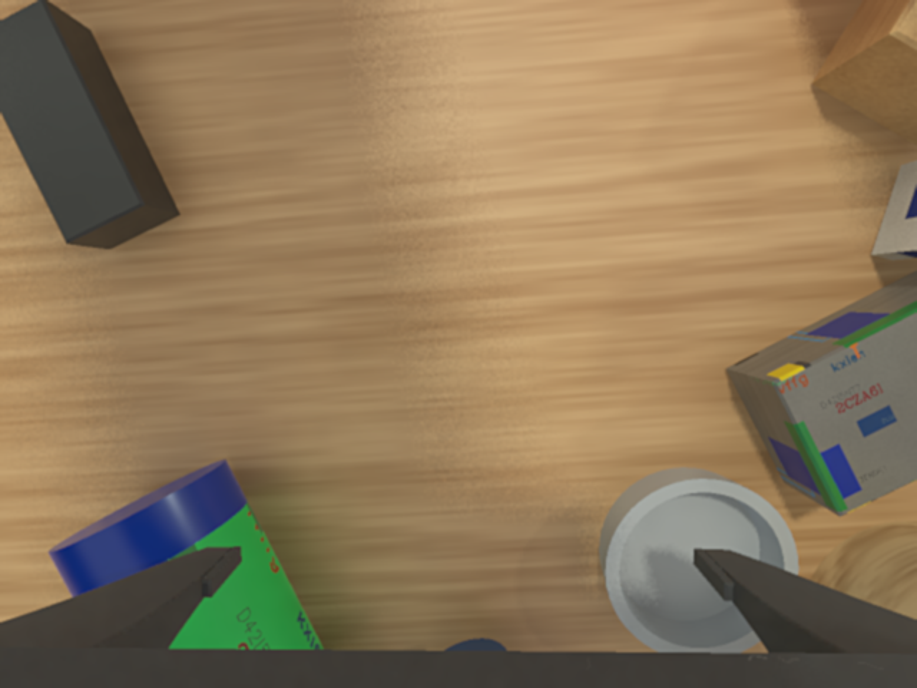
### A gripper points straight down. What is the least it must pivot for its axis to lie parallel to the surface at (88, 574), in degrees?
About 81 deg

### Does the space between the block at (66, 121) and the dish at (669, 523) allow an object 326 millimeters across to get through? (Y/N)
N

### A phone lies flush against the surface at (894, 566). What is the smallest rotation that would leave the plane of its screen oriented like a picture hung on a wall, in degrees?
About 5 deg

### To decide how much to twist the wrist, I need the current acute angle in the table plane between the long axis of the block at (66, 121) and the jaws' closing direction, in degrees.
About 66 deg

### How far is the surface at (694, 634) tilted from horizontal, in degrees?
About 85 deg

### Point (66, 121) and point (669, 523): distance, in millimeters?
About 225 millimeters

